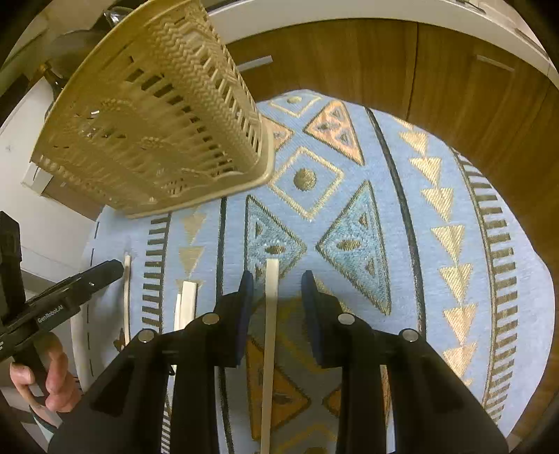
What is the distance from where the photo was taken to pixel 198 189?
0.532 feet

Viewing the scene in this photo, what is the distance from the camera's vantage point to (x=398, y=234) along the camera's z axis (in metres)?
0.121

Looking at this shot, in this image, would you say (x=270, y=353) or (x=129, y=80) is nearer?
(x=129, y=80)

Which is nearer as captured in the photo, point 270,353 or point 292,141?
point 270,353

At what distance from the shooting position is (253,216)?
157mm

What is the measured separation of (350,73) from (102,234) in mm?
435

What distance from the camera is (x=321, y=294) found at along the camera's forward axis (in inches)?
3.83

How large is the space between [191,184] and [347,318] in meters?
0.141

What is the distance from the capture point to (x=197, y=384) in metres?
0.047

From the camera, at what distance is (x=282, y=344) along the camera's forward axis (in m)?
0.120

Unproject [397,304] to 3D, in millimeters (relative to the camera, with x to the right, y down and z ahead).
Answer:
(70, 46, 108)

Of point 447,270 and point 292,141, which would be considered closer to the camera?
point 447,270

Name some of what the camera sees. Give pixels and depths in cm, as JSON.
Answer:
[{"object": "pale blue patterned rug", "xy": [401, 195], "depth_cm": 12.8}]

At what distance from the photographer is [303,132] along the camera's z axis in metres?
0.171

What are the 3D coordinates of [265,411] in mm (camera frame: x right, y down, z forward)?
(-9, 123, 105)

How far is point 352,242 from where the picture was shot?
0.425ft

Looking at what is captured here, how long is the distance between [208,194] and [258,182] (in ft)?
0.144

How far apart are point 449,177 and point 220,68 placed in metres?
0.168
